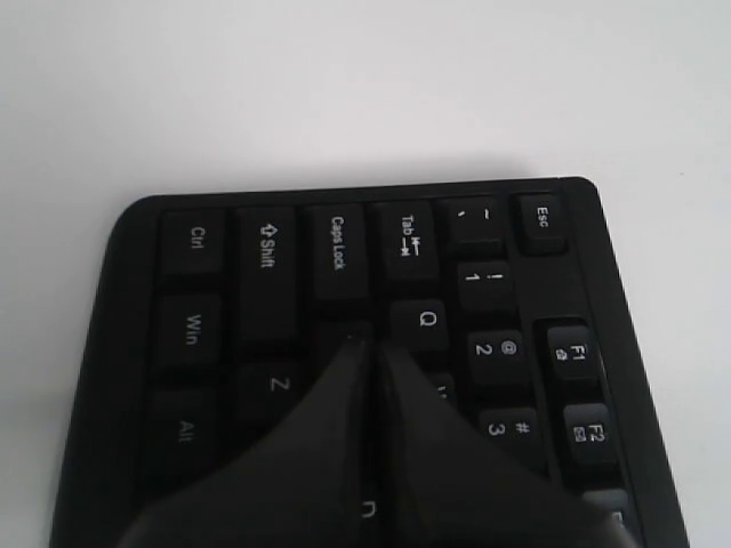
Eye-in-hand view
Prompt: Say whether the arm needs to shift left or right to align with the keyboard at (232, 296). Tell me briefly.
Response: Left!

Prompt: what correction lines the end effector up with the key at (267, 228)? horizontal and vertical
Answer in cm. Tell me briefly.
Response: About 2.7 cm to the left and 2.6 cm up.

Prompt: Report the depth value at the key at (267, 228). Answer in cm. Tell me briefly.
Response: Estimated at 15.2 cm.

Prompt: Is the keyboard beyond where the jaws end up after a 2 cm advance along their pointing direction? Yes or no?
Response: yes

